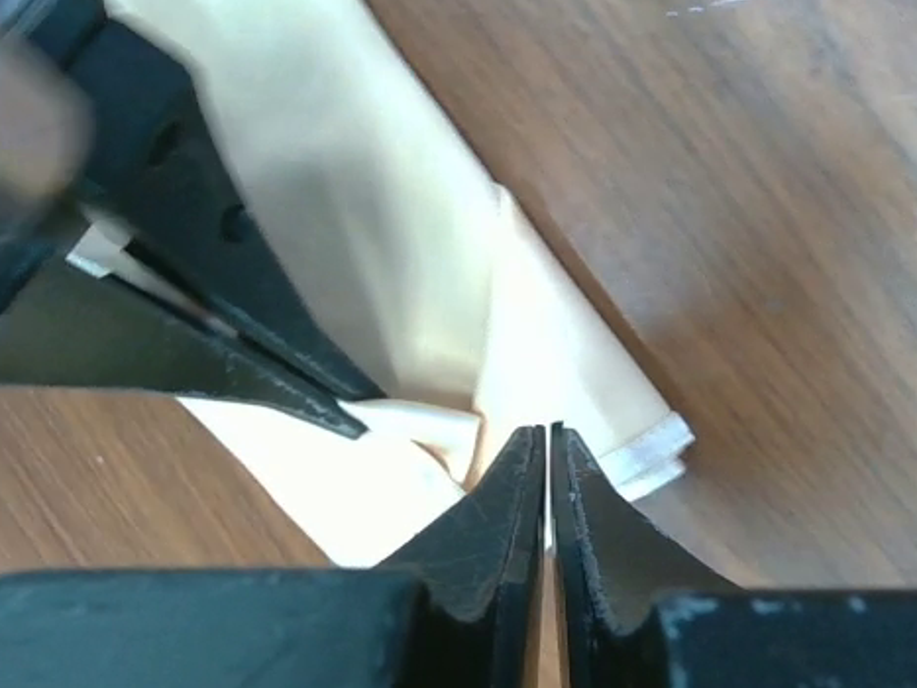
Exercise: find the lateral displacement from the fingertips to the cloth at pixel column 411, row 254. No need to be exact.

Left: 4 centimetres

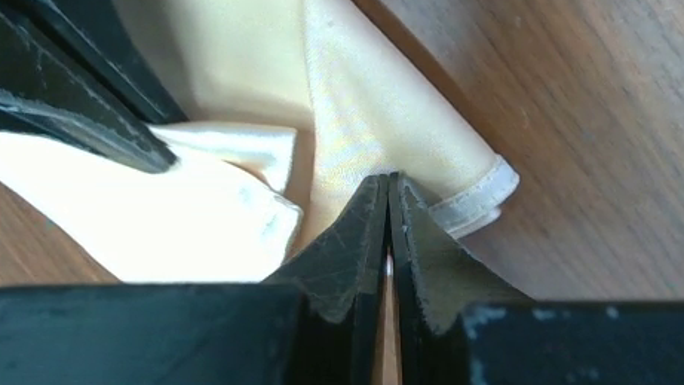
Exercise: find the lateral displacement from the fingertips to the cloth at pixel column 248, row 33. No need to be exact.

Left: 3 centimetres

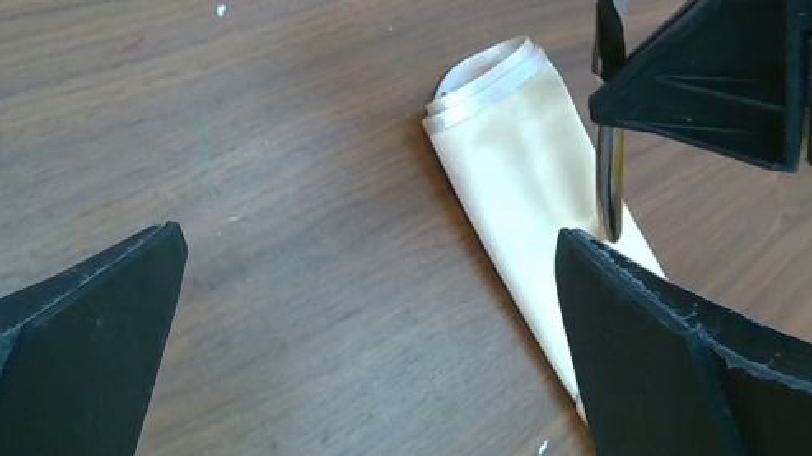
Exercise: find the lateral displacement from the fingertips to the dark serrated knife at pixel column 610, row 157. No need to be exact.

Right: 11 centimetres

